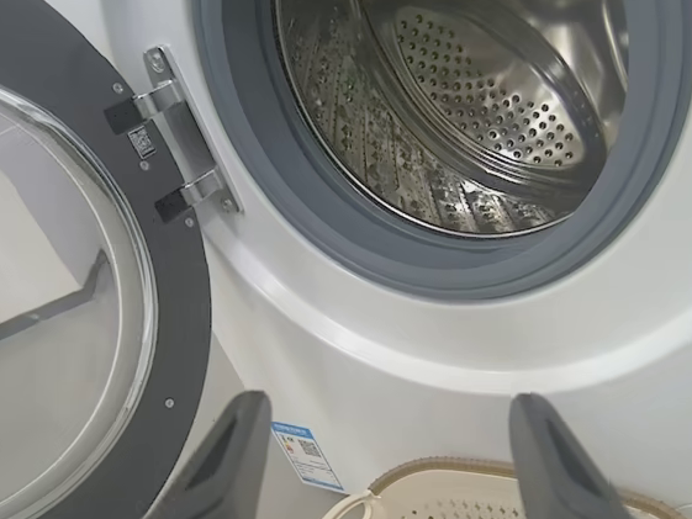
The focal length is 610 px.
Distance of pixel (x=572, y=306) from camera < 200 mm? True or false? false
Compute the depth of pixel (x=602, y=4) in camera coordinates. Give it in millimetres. around 619 mm
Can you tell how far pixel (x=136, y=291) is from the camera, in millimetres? around 497 mm
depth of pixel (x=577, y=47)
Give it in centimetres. around 65.8 cm
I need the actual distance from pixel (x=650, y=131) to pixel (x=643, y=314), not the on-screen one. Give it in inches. around 4.7 in
